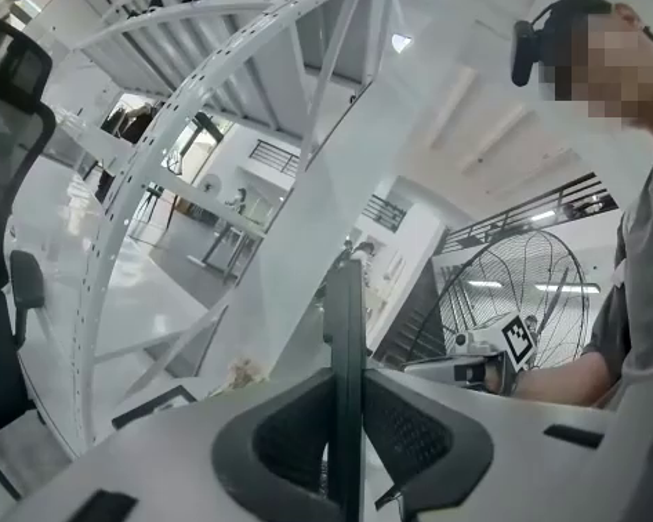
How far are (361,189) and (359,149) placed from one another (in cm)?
15.0

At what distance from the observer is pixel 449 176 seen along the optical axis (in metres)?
4.737

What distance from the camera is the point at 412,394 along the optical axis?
7.4 centimetres

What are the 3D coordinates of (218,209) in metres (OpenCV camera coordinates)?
(-0.270, -0.129, 0.490)

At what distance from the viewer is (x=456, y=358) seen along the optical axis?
22.6cm

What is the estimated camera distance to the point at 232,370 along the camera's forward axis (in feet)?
1.407

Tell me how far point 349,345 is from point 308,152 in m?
0.717

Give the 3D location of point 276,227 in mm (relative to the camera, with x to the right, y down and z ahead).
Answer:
(-162, -110, 668)

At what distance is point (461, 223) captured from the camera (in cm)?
467.8

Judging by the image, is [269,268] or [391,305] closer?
[269,268]

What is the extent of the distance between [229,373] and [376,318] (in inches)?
96.43

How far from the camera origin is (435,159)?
4.759 meters

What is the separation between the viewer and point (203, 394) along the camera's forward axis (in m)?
0.356

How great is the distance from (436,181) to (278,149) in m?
4.400

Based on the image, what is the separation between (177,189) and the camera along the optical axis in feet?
1.142

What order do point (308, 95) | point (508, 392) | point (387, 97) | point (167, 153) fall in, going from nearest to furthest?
point (508, 392) → point (167, 153) → point (308, 95) → point (387, 97)

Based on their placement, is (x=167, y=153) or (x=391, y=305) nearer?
(x=167, y=153)
